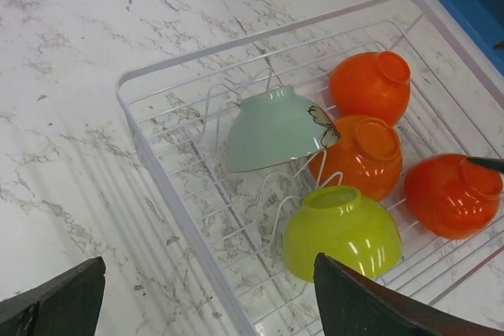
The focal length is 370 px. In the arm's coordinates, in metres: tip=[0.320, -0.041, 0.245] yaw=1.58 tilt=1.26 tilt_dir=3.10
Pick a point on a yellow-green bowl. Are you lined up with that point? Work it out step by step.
Yellow-green bowl: at (340, 223)
Spot straight below the gripper: (172, 323)
Error right in the image ≈ 0.135 m
Error up in the image ≈ 0.075 m
Image right, in the arm's axes = (cos(yaw), sin(yaw)) = (cos(1.58), sin(1.58)) = (-0.009, 1.000)
Image up, in the arm's axes = (-sin(yaw), cos(yaw)) = (-1.000, -0.009)
Move = error right × image right + error up × image up = 0.135 × (-0.009, 1.000) + 0.075 × (-1.000, -0.009) = (-0.076, 0.134) m
Goal = tip + move = (0.320, -0.041) + (-0.076, 0.134) = (0.244, 0.093) m
Distance to move = √((-0.076)² + 0.134²) = 0.154 m
Lined up (within 0.02 m)? 0.154 ≥ 0.02, so no
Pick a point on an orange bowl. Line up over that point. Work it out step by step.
Orange bowl: at (368, 84)
Spot straight below the gripper: (172, 323)
Error right in the image ≈ 0.227 m
Error up in the image ≈ 0.282 m
Image right, in the arm's axes = (cos(yaw), sin(yaw)) = (cos(1.58), sin(1.58)) = (-0.009, 1.000)
Image up, in the arm's axes = (-sin(yaw), cos(yaw)) = (-1.000, -0.009)
Move = error right × image right + error up × image up = 0.227 × (-0.009, 1.000) + 0.282 × (-1.000, -0.009) = (-0.284, 0.224) m
Goal = tip + move = (0.320, -0.041) + (-0.284, 0.224) = (0.036, 0.183) m
Distance to move = √((-0.284)² + 0.224²) = 0.362 m
Lined up before moving (within 0.02 m)? 0.362 ≥ 0.02, so no
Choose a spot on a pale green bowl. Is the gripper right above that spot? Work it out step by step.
Pale green bowl: at (279, 127)
Spot straight below the gripper: (172, 323)
Error right in the image ≈ 0.083 m
Error up in the image ≈ 0.160 m
Image right, in the arm's axes = (cos(yaw), sin(yaw)) = (cos(1.58), sin(1.58)) = (-0.009, 1.000)
Image up, in the arm's axes = (-sin(yaw), cos(yaw)) = (-1.000, -0.009)
Move = error right × image right + error up × image up = 0.083 × (-0.009, 1.000) + 0.160 × (-1.000, -0.009) = (-0.161, 0.082) m
Goal = tip + move = (0.320, -0.041) + (-0.161, 0.082) = (0.159, 0.041) m
Distance to move = √((-0.161)² + 0.082²) = 0.181 m
Lined up (within 0.02 m)? 0.181 ≥ 0.02, so no
